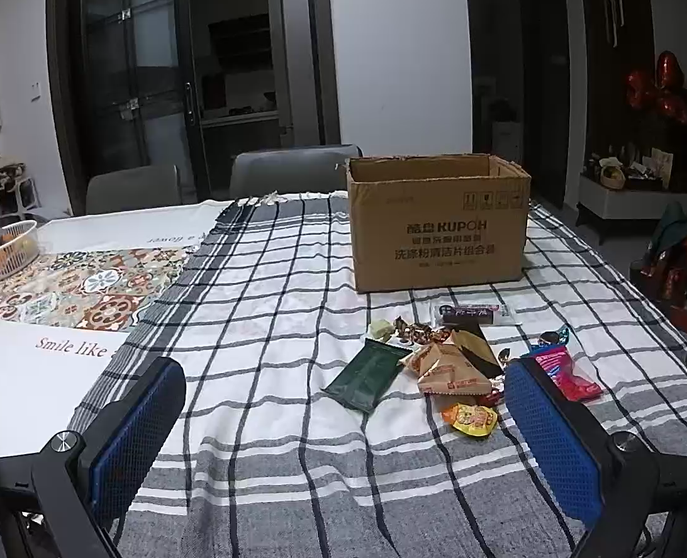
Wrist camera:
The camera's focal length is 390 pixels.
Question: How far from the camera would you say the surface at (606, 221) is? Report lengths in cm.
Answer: 215.3

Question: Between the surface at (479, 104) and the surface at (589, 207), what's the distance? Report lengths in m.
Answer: 1.768

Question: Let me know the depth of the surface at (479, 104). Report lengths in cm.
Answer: 343.5

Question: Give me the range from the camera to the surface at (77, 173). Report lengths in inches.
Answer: 69.2

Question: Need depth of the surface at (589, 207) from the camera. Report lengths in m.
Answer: 2.247

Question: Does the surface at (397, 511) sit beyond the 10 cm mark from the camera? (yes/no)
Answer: Yes

